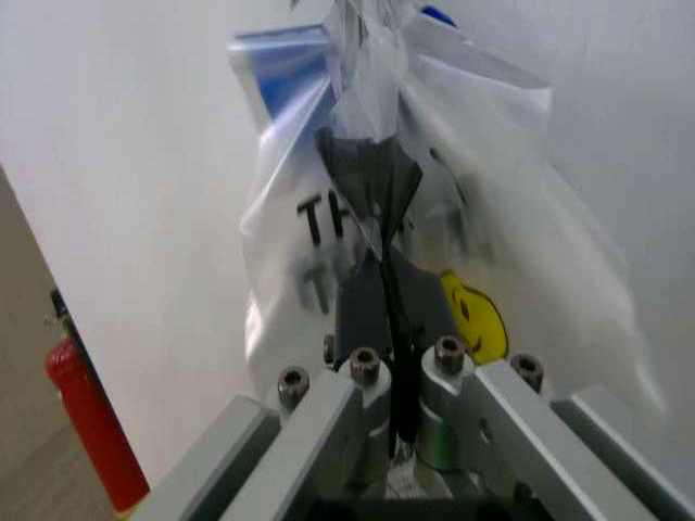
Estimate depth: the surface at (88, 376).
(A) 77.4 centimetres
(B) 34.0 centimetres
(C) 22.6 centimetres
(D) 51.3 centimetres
A
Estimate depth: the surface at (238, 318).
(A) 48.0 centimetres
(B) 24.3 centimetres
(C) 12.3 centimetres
A
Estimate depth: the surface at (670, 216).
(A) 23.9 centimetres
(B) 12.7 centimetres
A
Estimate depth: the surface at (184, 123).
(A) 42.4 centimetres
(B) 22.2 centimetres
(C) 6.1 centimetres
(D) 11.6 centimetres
A
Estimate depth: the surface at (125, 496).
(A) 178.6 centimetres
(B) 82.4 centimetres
B
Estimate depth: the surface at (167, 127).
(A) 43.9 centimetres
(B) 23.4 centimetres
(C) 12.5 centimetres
A
